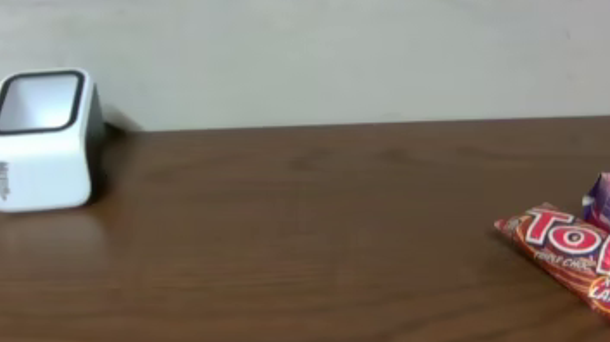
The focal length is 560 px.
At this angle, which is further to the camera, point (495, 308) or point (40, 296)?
point (40, 296)

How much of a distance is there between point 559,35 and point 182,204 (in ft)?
1.360

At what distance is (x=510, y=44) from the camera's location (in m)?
0.583

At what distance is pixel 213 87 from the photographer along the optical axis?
60.1 centimetres

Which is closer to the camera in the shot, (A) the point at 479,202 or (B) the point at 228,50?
(A) the point at 479,202

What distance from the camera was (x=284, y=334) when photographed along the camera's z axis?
335mm

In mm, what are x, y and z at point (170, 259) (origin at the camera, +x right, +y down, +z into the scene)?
(-98, 65, 408)

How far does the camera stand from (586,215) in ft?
1.320

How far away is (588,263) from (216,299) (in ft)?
0.789

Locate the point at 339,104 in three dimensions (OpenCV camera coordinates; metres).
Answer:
(0.038, -0.071, 0.611)

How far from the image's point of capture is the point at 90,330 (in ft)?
1.130

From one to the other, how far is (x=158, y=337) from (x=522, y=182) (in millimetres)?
336

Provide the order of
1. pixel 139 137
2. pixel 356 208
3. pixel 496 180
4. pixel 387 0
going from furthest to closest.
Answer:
pixel 139 137
pixel 387 0
pixel 496 180
pixel 356 208

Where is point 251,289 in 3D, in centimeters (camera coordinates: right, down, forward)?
(-3.6, 8.0, 37.6)

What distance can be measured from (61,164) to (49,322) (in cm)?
15.1

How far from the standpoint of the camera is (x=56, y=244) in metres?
0.431

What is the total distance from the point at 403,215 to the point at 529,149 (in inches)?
7.26

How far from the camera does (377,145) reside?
0.570 meters

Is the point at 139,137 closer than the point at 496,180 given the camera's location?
No

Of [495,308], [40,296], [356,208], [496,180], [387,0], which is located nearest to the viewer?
[495,308]

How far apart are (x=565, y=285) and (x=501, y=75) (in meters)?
0.294

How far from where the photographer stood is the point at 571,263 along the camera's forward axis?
0.355 meters

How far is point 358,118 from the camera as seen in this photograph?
61.8 cm
